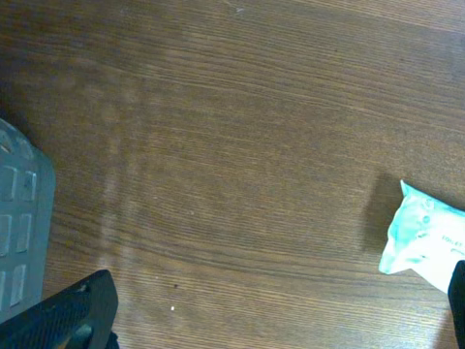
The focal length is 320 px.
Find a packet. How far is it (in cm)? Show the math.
Position in the image: (440, 236)
Edges: (429, 282), (461, 212)
Size in the image = √((461 − 429)² + (282 − 212)²) = 77 px
Real size ≈ 6.7 cm
Depth = focal length × real size / size in the image = 320 × 6.7 / 77 = 27.8 cm
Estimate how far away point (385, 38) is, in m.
0.318
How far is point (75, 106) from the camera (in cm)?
29.2
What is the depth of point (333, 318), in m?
0.283
